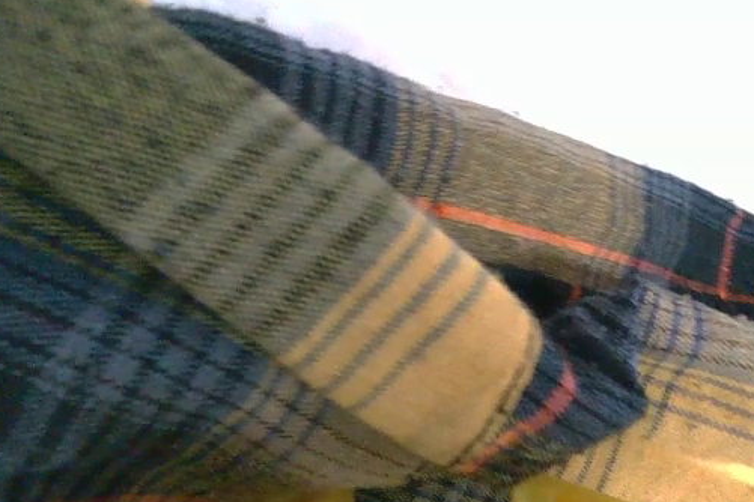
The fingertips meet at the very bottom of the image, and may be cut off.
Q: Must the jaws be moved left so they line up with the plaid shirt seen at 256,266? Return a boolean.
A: true
